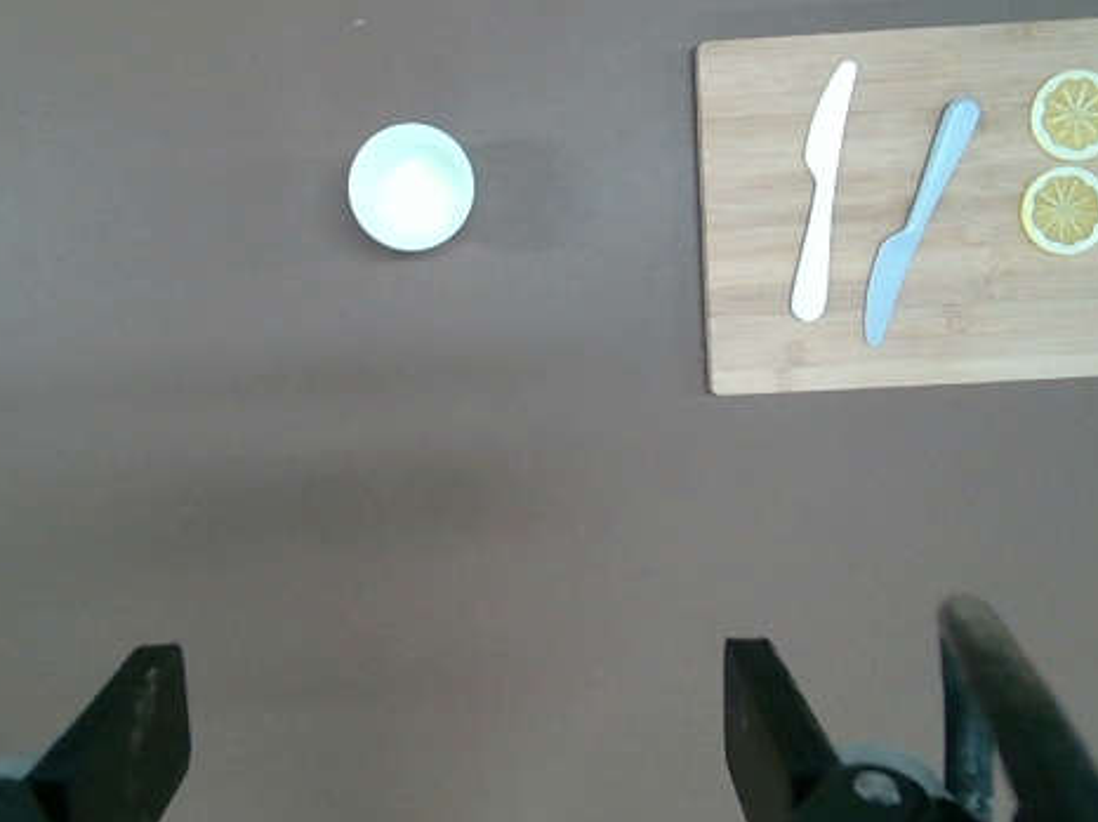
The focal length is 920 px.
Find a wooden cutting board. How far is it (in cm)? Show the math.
Position in the image: (946, 203)
Edge pixels: (945, 26), (963, 384)
Size in the image = √((963 - 945)² + (384 - 26)²) = 358 px
Actual size ≈ 24.1 cm
Distance = focal length · actual size / size in the image = 920 · 24.1 / 358 = 61.9 cm
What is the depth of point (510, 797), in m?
0.667
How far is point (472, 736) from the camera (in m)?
0.665
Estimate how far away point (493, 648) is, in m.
0.659
